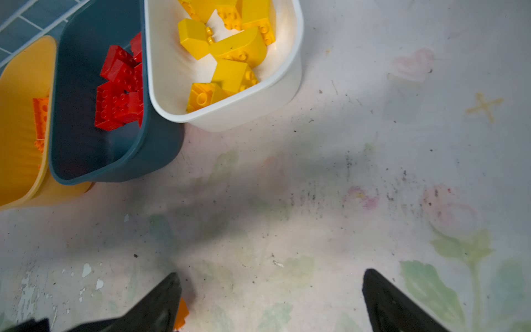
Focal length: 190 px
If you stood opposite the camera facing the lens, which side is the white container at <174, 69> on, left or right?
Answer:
right
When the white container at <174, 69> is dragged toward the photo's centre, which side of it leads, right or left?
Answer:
right
